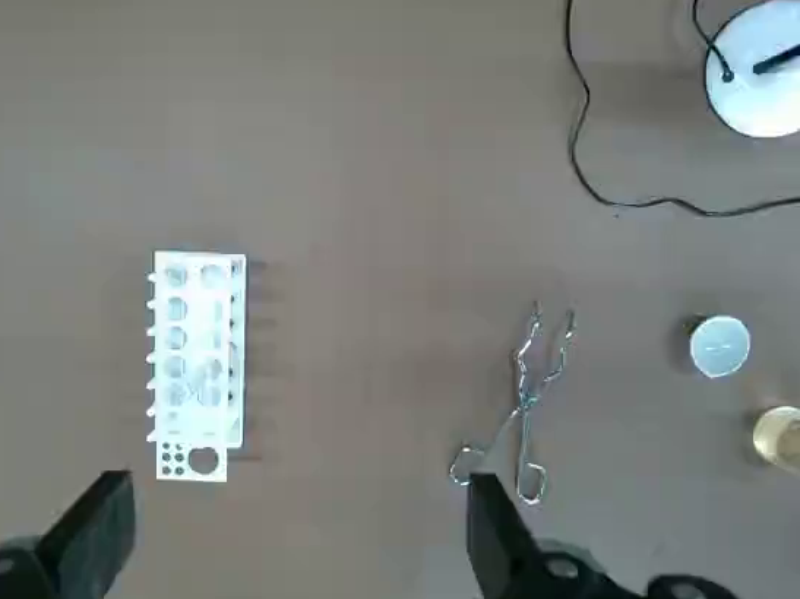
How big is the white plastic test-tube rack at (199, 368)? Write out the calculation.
Physical size ≈ 22.2 cm
Edge pixels: (193, 479), (198, 253)
Apparent size = √((198 − 193)² + (479 − 253)²) = 226 px
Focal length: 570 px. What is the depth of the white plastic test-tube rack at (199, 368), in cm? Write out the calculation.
Depth = focal length × physical size ÷ apparent size = 570 × 22.2 ÷ 226 = 56.0 cm
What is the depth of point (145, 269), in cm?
63.2
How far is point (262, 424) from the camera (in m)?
0.651
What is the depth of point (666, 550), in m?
0.666
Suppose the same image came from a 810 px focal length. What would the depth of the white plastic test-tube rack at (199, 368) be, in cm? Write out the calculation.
Depth = focal length × physical size ÷ apparent size = 810 × 22.2 ÷ 226 = 79.6 cm
